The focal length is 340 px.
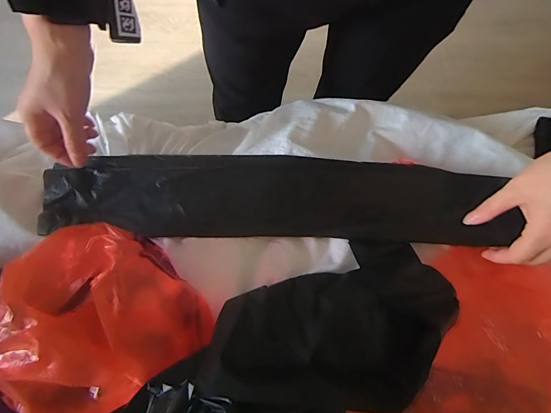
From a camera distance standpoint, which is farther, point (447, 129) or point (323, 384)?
point (447, 129)

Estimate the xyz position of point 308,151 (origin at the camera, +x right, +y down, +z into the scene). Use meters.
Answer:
(0.038, -0.062, 0.387)

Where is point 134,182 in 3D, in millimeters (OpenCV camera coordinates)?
(-159, -27, 382)

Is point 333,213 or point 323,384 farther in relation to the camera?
point 333,213

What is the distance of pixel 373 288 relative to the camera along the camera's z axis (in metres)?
0.318

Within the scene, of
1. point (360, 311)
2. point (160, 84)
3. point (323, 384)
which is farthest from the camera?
point (160, 84)

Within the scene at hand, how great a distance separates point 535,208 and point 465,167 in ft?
0.518

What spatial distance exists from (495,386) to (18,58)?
1702 millimetres

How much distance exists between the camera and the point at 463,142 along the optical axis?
45.1 cm

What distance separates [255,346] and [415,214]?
22.2 cm

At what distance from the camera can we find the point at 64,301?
329 mm

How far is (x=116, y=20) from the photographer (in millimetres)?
322

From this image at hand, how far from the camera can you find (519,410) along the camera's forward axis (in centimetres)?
32.4

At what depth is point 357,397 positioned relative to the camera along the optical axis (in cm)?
24.1

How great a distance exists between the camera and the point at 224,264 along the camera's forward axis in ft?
1.119

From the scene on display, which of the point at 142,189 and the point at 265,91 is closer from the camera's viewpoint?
the point at 142,189

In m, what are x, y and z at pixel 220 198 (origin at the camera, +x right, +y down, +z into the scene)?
(-0.059, -0.008, 0.361)

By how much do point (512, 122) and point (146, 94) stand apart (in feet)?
3.538

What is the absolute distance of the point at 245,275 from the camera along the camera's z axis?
0.340 meters

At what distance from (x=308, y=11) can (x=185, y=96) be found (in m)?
0.822

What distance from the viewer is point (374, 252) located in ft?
1.128

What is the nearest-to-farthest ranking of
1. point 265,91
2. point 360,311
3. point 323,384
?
1. point 323,384
2. point 360,311
3. point 265,91

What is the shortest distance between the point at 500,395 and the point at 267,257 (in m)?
0.263
